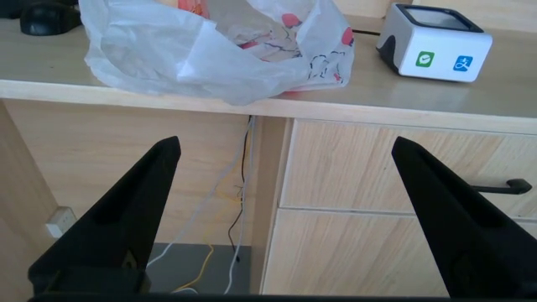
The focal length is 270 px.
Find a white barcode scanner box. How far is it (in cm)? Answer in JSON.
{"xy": [433, 45], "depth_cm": 31.5}
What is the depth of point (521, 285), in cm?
6.2
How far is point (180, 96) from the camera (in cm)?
25.1
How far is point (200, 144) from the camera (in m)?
0.852
